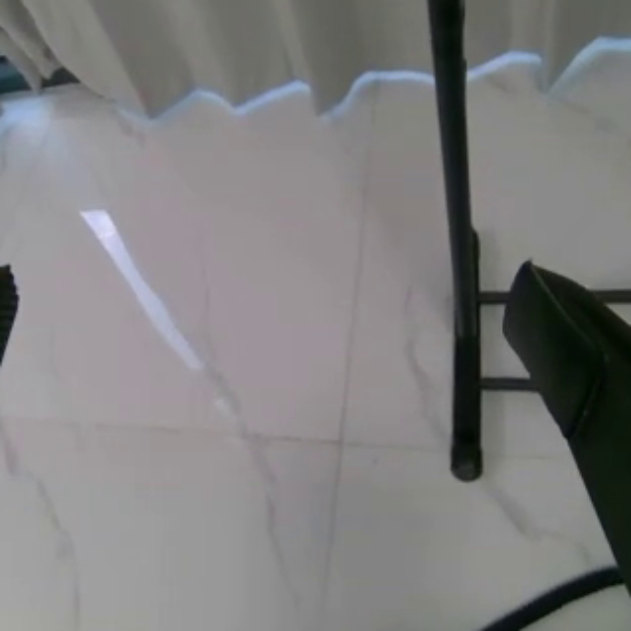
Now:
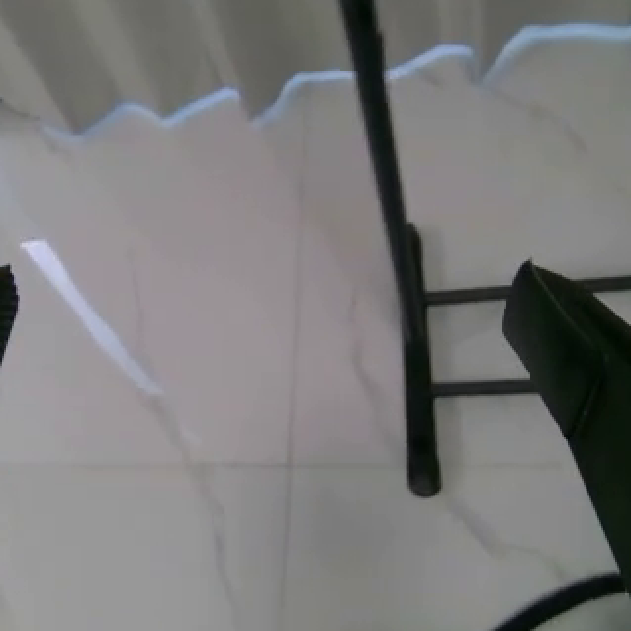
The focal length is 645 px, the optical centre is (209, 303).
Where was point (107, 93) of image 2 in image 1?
[183, 81]
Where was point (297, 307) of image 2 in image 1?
[355, 297]
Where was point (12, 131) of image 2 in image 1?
[88, 111]
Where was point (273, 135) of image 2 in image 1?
[340, 131]
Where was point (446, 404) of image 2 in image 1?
[492, 397]
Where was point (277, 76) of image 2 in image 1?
[348, 73]
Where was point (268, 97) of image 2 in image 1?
[337, 93]
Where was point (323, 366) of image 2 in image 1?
[377, 355]
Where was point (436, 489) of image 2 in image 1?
[477, 474]
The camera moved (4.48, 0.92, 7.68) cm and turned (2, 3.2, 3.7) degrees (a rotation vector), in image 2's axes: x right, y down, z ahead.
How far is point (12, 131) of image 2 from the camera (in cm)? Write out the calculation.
Match in image 1: (88, 111)
Lens distortion: small
Corrected for the turn = (88, 111) rotated by (-2, -3.2, -3.7) degrees = (40, 142)
Shift in x = 40 − 12 = 28 px
Pixels from centre = 40 − 209 = -169 px
Depth = (focal length × move right − pixels from centre × move ahead) ÷ shift = (645 × 4.48 − (-169) × 7.68) ÷ 28 = (2889.6 − (-1297.92)) ÷ 28 = 4187.52 ÷ 28 = 149.6 cm
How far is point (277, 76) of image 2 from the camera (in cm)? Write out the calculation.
Match in image 1: (348, 73)
Lens distortion: small
Corrected for the turn = (348, 73) rotated by (-2, -3.2, -3.7) degrees = (295, 93)
Shift in x = 295 − 277 = 18 px
Pixels from centre = 295 − 209 = 86 px
Depth = (focal length × move right − pixels from centre × move ahead) ÷ shift = (645 × 4.48 − 86 × 7.68) ÷ 18 = (2889.6 − 660.48) ÷ 18 = 2229.12 ÷ 18 = 123.8 cm
